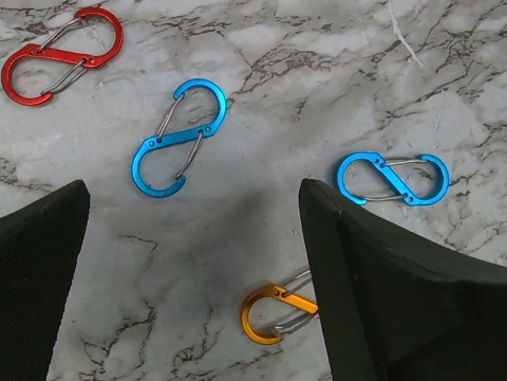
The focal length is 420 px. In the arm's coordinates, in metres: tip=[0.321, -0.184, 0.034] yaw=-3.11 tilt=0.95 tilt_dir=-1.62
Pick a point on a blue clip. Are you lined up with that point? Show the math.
Blue clip: at (194, 134)
Going straight down, the gripper lands at: (190, 186)
Gap right in the picture ≈ 0.002 m
Gap up in the picture ≈ 0.021 m
Picture right, in the arm's axes = (cos(yaw), sin(yaw)) = (cos(-3.11), sin(-3.11)) = (-1.000, -0.032)
Picture up, in the arm's axes = (-sin(yaw), cos(yaw)) = (0.032, -1.000)
Move = gap right * picture right + gap up * picture up = 0.002 * (-1.000, -0.032) + 0.021 * (0.032, -1.000) = (-0.001, -0.021) m
New position = tip + move = (0.321, -0.184) + (-0.001, -0.021) = (0.320, -0.205) m
Length of the move = sqrt((-0.001)^2 + (-0.021)^2) = 0.021 m
Lined up (within 0.02 m)? 0.021 >= 0.02, so no
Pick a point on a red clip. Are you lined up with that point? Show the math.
Red clip: at (81, 60)
Going straight down, the gripper lands at: (190, 186)
Gap right in the picture ≈ -0.042 m
Gap up in the picture ≈ 0.048 m
Picture right, in the arm's axes = (cos(yaw), sin(yaw)) = (cos(-3.11), sin(-3.11)) = (-1.000, -0.032)
Picture up, in the arm's axes = (-sin(yaw), cos(yaw)) = (0.032, -1.000)
Move = gap right * picture right + gap up * picture up = -0.042 * (-1.000, -0.032) + 0.048 * (0.032, -1.000) = (0.044, -0.047) m
New position = tip + move = (0.321, -0.184) + (0.044, -0.047) = (0.365, -0.231) m
Length of the move = sqrt(0.044^2 + (-0.047)^2) = 0.064 m
Lined up (within 0.02 m)? 0.064 >= 0.02, so no
